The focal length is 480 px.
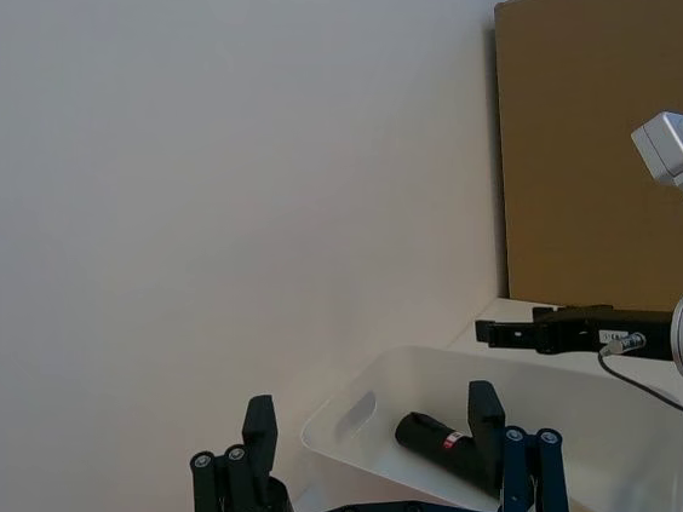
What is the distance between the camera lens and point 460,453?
502 mm

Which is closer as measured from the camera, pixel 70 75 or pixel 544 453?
pixel 544 453

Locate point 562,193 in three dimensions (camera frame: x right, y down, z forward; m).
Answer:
(0.370, -0.105, 0.785)

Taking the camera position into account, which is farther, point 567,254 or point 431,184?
point 567,254

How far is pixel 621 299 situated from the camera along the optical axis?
30.79 inches

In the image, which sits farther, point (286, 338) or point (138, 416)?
point (286, 338)

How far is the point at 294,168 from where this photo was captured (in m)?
0.490

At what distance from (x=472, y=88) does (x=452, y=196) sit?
183 mm

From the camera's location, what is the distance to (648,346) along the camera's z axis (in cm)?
30.7

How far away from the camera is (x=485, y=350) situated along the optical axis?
2.495ft

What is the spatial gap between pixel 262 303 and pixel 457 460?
0.263m

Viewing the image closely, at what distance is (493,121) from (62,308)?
2.411 feet

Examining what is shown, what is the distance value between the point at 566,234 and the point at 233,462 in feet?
2.564

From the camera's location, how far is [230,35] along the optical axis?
416mm

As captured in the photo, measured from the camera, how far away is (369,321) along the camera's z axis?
2.012ft

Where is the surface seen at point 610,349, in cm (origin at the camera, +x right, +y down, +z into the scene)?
(18.6, 6.4, 32.4)

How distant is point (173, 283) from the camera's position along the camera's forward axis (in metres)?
0.398

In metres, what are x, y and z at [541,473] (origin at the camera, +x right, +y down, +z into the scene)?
(0.059, 0.064, 0.140)

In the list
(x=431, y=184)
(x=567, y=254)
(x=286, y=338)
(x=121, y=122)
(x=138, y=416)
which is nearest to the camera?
(x=121, y=122)

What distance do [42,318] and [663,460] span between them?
0.523m

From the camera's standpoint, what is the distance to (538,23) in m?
0.724

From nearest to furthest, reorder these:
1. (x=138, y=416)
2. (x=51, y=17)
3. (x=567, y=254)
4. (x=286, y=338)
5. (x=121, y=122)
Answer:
(x=51, y=17), (x=121, y=122), (x=138, y=416), (x=286, y=338), (x=567, y=254)

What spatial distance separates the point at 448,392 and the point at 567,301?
15.87 inches
